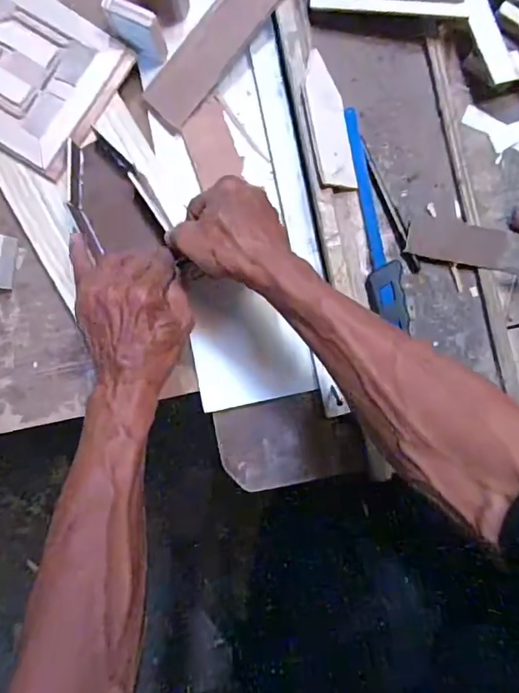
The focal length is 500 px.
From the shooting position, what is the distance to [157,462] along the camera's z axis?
496 millimetres

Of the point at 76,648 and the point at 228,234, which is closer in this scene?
the point at 76,648

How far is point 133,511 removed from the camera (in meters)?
0.363

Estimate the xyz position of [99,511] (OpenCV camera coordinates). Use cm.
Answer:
(-10.5, 10.8, 34.9)

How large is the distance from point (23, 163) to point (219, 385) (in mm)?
284

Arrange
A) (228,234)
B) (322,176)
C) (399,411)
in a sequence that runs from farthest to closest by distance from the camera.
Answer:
(322,176)
(228,234)
(399,411)

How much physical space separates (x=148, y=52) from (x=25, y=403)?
369 millimetres

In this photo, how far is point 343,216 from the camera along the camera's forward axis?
478 mm

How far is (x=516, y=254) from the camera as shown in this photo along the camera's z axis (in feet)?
1.561

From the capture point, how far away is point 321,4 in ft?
1.491

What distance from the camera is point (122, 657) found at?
1.037 ft

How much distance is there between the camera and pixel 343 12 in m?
0.457

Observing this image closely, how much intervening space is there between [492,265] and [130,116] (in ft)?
1.257

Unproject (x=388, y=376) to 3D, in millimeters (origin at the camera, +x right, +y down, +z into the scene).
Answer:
(79, 17, 305)

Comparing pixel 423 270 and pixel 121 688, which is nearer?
pixel 121 688

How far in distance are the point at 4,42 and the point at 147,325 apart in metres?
0.325

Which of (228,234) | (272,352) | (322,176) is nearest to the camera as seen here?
(228,234)

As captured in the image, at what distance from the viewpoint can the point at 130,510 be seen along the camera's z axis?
0.361 meters

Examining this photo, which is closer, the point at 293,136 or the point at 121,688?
the point at 121,688

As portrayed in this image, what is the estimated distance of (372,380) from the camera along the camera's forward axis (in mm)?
311

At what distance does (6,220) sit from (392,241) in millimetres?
379

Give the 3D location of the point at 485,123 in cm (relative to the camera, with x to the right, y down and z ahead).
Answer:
(22.8, -22.6, 48.1)
